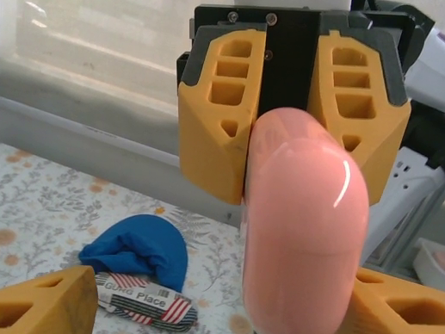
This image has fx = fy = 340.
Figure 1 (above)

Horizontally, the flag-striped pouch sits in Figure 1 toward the left.
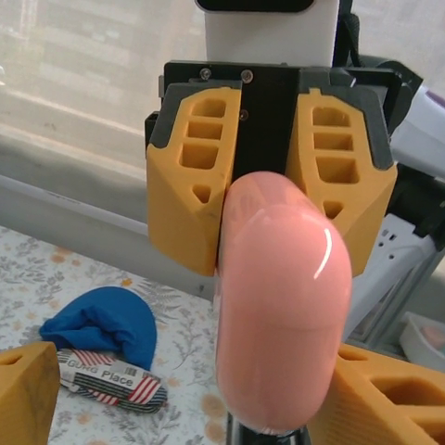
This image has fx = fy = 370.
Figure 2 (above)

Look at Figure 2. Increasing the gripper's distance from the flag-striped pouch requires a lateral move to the right.
